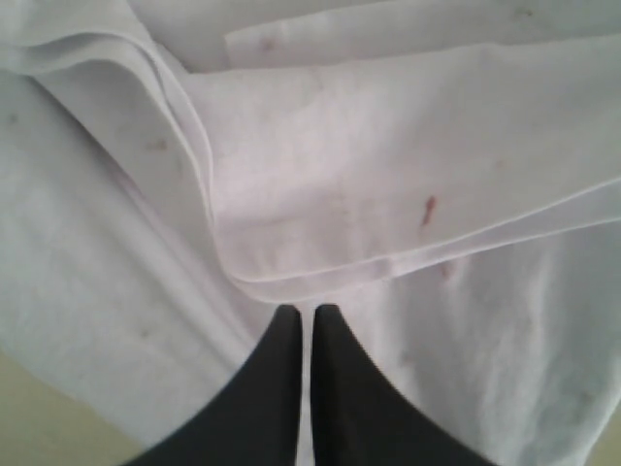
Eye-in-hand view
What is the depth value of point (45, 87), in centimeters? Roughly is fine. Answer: 20 cm
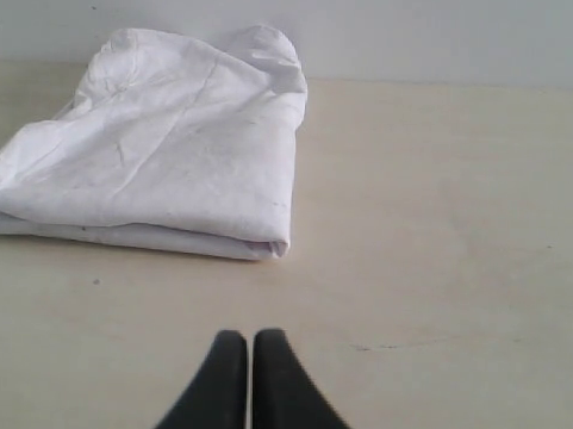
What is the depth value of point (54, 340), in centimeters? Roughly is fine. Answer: 34 cm
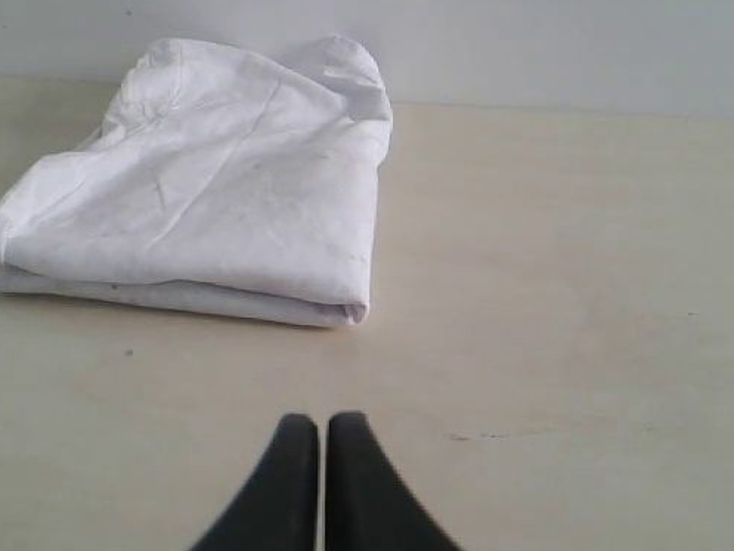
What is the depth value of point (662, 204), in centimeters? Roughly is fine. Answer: 54 cm
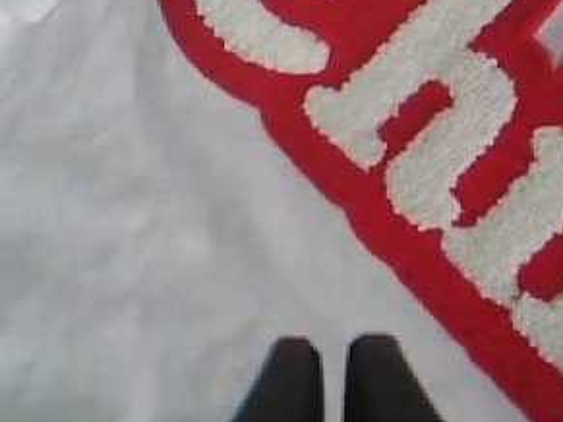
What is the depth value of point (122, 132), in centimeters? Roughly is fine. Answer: 27 cm
